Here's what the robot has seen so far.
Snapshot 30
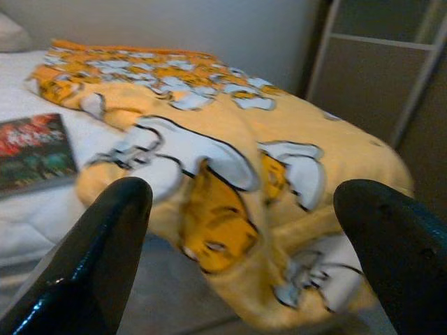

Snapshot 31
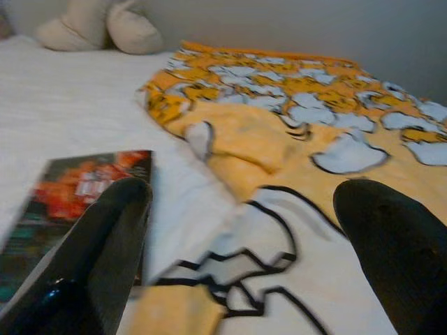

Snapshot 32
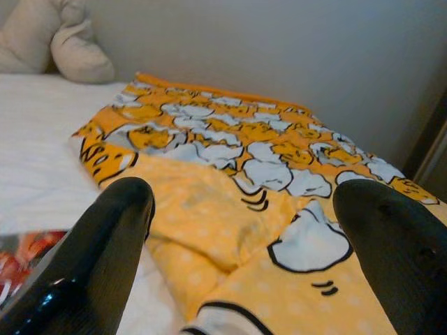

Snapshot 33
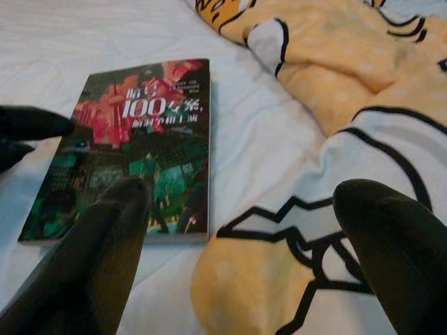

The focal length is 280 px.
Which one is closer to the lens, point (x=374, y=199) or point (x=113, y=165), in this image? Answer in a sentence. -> Checking point (x=374, y=199) against point (x=113, y=165), the one with less depth is point (x=374, y=199).
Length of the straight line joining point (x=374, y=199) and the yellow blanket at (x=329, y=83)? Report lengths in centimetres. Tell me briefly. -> Point (x=374, y=199) and the yellow blanket at (x=329, y=83) are 20.3 cm apart.
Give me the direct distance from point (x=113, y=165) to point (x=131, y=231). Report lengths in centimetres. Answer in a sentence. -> The real-world distance between point (x=113, y=165) and point (x=131, y=231) is approximately 17.0 cm.
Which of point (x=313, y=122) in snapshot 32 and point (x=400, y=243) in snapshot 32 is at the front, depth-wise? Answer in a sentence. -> Of point (x=313, y=122) in snapshot 32 and point (x=400, y=243) in snapshot 32, the one in front from the camera's view is point (x=400, y=243) in snapshot 32.
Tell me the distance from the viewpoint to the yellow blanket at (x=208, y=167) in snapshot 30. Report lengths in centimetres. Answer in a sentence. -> Seen from the camera, the yellow blanket at (x=208, y=167) in snapshot 30 lies at a depth of 40.4 cm.
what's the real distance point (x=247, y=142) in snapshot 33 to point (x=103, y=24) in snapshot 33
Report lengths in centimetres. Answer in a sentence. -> The direct distance between point (x=247, y=142) in snapshot 33 and point (x=103, y=24) in snapshot 33 works out to 37.4 cm.
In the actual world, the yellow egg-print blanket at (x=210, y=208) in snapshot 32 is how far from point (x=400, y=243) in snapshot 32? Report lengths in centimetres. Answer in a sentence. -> The distance of the yellow egg-print blanket at (x=210, y=208) in snapshot 32 from point (x=400, y=243) in snapshot 32 is about 29.1 cm.
